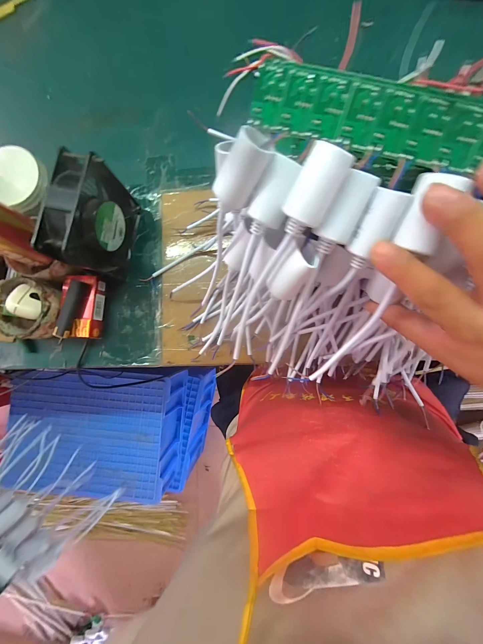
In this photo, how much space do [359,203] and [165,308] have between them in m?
0.284

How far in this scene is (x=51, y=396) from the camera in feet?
1.963

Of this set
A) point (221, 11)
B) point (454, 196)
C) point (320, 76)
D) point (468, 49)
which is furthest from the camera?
point (221, 11)

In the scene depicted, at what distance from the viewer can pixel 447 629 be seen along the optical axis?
0.138 m

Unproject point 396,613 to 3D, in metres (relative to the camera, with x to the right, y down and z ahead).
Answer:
(0.096, 0.180, 0.151)

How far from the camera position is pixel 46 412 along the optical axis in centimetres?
58.8

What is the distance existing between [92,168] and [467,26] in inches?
22.23

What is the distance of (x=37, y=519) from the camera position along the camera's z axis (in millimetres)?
460

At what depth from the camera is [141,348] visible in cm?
36.4

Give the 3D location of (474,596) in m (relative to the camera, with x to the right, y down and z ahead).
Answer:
(0.138, 0.162, 0.145)

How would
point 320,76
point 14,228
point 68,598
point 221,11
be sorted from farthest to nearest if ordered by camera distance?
point 68,598
point 221,11
point 14,228
point 320,76

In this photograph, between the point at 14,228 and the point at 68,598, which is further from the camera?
the point at 68,598

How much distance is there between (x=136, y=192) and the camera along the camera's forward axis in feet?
1.235

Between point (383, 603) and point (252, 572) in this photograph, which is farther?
point (252, 572)

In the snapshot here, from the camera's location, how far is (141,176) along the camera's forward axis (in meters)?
0.380

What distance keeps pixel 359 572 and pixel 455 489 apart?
0.356 feet

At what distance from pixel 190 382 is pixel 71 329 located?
0.522 metres

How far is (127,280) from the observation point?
0.373 m

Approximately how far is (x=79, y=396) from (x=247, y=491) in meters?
0.565

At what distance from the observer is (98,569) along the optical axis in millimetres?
1105

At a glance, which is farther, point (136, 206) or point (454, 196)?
point (136, 206)

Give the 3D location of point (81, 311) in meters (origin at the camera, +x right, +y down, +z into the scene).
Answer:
(-0.224, -0.015, 0.342)

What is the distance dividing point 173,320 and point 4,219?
0.216m
